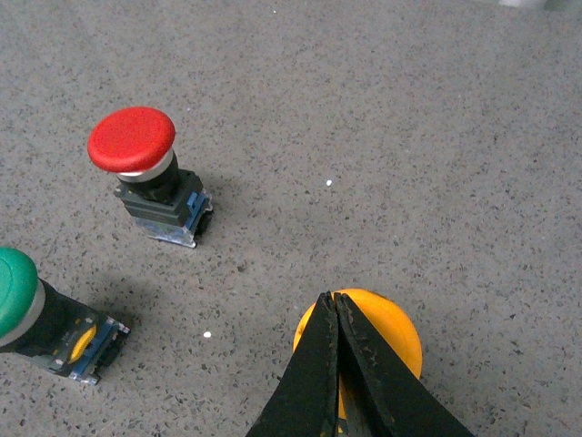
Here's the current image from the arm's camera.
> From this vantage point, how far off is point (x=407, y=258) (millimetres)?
209 mm
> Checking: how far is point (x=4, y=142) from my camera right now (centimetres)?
27.2 cm
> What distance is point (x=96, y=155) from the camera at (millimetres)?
157 mm
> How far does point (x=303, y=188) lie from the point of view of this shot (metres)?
0.240 m
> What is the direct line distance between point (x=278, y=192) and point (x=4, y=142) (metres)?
0.216 m
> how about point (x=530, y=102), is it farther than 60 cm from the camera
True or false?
False
